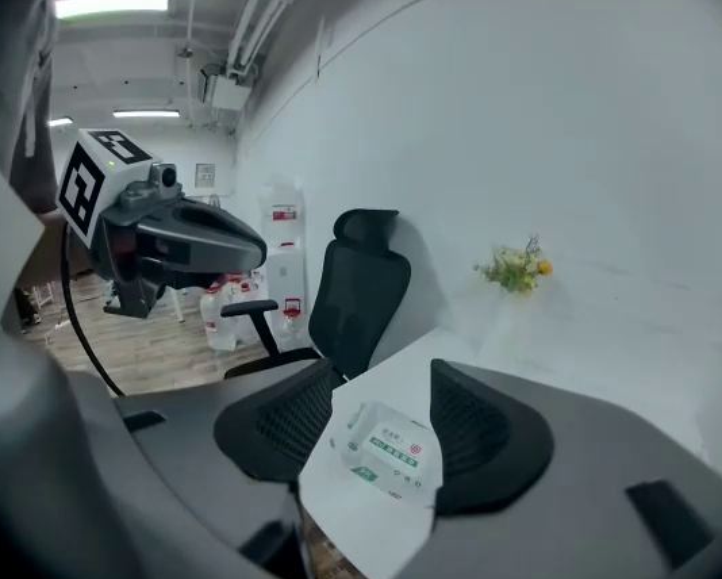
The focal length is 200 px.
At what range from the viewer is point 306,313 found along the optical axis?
148.4 centimetres

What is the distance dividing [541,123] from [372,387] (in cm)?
76.4

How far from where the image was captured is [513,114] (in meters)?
0.332

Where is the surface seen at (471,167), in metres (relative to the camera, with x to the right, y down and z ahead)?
(0.315, -0.350, 0.474)

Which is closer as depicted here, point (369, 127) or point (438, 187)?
point (438, 187)

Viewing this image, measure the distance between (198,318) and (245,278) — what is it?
853 mm

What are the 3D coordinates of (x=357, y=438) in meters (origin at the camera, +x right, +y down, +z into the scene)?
(-0.010, 0.235, 0.291)

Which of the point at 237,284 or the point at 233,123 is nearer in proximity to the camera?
the point at 237,284

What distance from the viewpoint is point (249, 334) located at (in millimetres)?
1648

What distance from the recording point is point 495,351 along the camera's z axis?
467mm

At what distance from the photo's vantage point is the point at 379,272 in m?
0.695

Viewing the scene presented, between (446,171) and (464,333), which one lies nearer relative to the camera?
(446,171)

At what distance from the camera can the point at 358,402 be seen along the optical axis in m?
0.407

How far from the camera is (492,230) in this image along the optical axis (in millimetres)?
480

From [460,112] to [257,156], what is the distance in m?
2.662

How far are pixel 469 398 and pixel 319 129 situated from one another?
4.689 feet

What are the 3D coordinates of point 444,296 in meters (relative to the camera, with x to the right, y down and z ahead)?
(0.280, 0.029, 0.659)

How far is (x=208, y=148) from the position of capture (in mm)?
3367

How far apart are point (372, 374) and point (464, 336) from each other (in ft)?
1.138

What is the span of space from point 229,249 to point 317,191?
1.179 meters

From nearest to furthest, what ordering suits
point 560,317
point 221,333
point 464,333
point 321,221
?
point 560,317
point 464,333
point 321,221
point 221,333

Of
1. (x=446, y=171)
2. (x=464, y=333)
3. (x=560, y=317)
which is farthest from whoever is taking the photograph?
(x=464, y=333)

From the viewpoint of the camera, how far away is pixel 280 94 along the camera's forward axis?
143.7 cm
